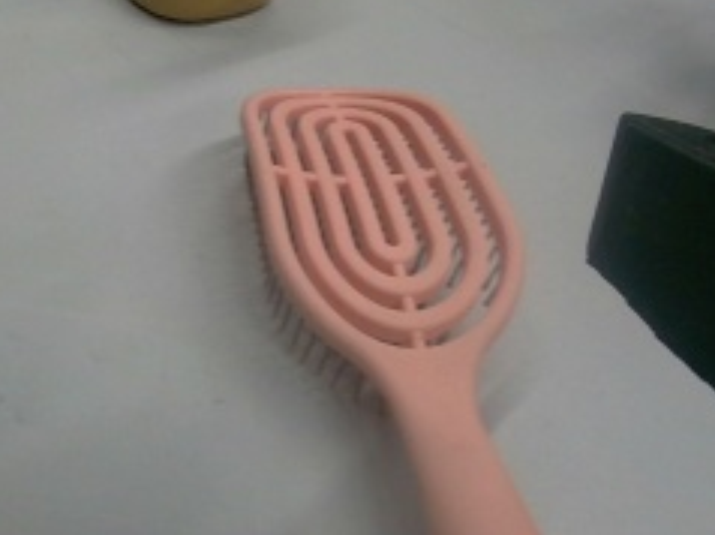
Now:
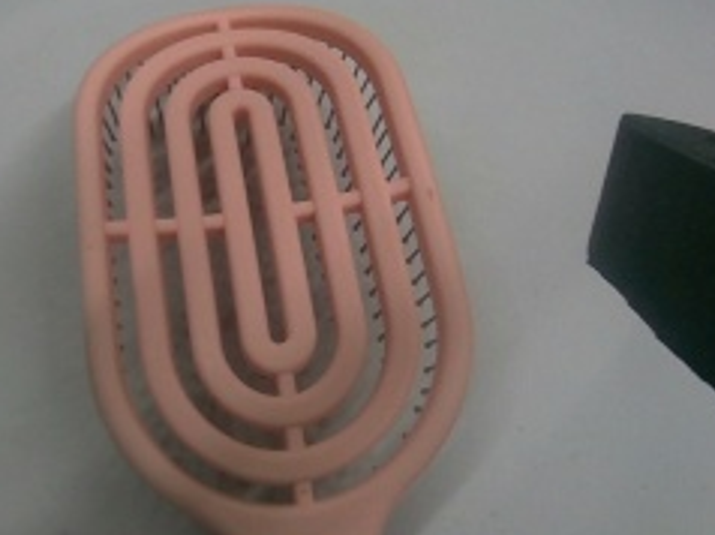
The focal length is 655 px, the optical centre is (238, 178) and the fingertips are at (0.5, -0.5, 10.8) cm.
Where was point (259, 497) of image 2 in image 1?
[389, 340]
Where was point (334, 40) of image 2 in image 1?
[404, 103]
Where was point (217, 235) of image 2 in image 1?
[344, 188]
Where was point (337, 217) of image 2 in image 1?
[422, 183]
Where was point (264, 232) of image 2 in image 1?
[375, 189]
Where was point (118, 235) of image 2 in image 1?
[282, 175]
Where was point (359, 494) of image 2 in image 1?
[455, 344]
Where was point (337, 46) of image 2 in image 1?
[406, 106]
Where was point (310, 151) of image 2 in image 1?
[398, 151]
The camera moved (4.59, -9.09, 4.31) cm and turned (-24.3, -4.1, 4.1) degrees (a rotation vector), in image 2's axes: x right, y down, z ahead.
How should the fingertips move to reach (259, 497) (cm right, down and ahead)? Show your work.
In image 1: (389, 340)
Lens distortion: small
With the camera's turn undone = (389, 340) rotated by (24.3, 4.1, -4.1) degrees = (439, 45)
Disparity in y = 45 − 497 = -452 px
Pixels from centre = 45 − 178 = -133 px
Depth = (focal length × move down − pixels from centre × move ahead) / disparity = (655 × (-9.09) − (-133) × 4.31) / (-452) = (-5953.95 − (-573.23)) / (-452) = -5380.72 / (-452) = 11.9 cm
Right of the camera = (x − centre x) × depth / focal length = (259 − 238) × 11.9 / 655 = 0.4 cm
Down from the camera = (y − centre y) × depth / focal length = (497 − 178) × 11.9 / 655 = 5.8 cm
Offset = (right, down, depth) − fingertips = (0.4, 5.8, 11.9) − (0.5, -0.5, 10.8) = (-0.1, 6.3, 1.1) cm
Between the fingers? no
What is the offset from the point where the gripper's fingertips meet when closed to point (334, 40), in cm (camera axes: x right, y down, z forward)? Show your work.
In image 1: (404, 103)
Lens distortion: small
With the camera's turn undone = (404, 103) rotated by (24.3, 4.1, -4.1) degrees = (469, -236)
Disparity in y = -236 − 40 = -276 px
Pixels from centre = -236 − 178 = -414 px
Depth = (focal length × move down − pixels from centre × move ahead) / disparity = (655 × (-9.09) − (-414) × 4.31) / (-276) = (-5953.95 − (-1784.34)) / (-276) = -4169.61 / (-276) = 15.1 cm
Right of the camera = (x − centre x) × depth / focal length = (334 − 238) × 15.1 / 655 = 2.2 cm
Down from the camera = (y − centre y) × depth / focal length = (40 − 178) × 15.1 / 655 = -3.2 cm
Offset = (right, down, depth) − fingertips = (2.2, -3.2, 15.1) − (0.5, -0.5, 10.8) = (1.7, -2.7, 4.3) cm
Between the fingers? no
